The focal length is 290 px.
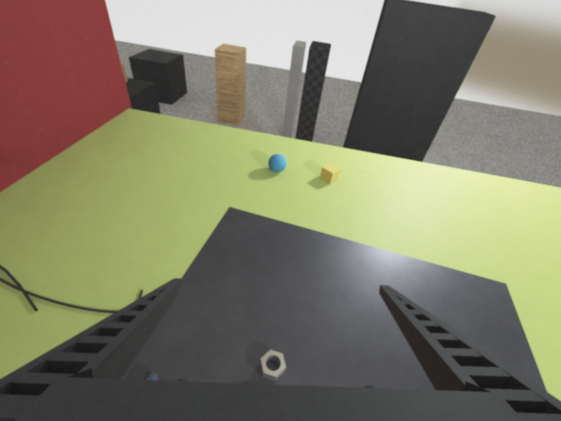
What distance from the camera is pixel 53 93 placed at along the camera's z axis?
554mm

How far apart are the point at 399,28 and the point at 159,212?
4.916 feet

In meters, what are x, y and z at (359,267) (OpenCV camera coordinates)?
(0.124, 0.090, 0.450)

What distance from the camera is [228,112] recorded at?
2724mm

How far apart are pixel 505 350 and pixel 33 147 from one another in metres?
0.827

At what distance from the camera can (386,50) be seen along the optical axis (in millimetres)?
1469

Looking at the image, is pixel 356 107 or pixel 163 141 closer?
pixel 163 141

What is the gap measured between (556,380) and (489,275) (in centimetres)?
15.6

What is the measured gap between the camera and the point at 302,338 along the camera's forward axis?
1.167 ft

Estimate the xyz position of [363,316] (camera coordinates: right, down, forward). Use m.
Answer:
(0.112, 0.145, 0.387)

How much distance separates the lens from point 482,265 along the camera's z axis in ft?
1.581

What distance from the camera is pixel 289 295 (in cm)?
40.0

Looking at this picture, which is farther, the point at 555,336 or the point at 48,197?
the point at 48,197

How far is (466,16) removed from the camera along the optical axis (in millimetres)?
1326

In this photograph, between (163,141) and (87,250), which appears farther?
(163,141)

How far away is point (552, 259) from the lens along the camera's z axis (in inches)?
20.08

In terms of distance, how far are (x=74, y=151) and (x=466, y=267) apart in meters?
0.783
